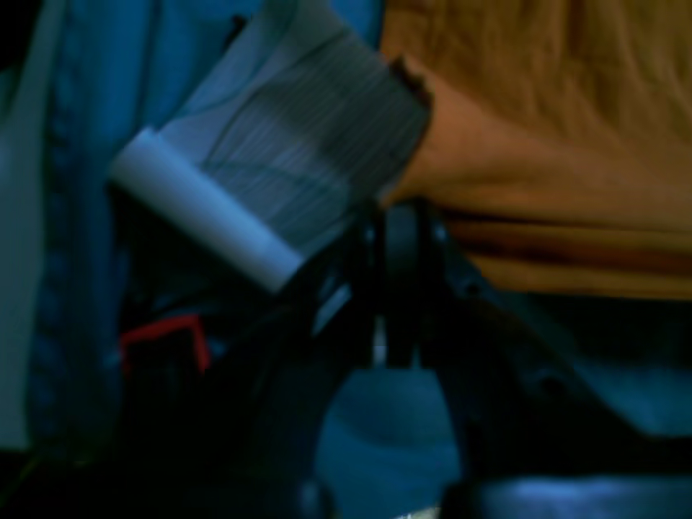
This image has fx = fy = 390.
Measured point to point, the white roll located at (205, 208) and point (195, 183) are 1 centimetre apart.
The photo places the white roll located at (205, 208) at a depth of 14 centimetres.
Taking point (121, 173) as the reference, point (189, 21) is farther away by 2 centimetres.
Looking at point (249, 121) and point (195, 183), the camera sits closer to point (195, 183).
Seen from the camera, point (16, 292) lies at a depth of 15 centimetres.
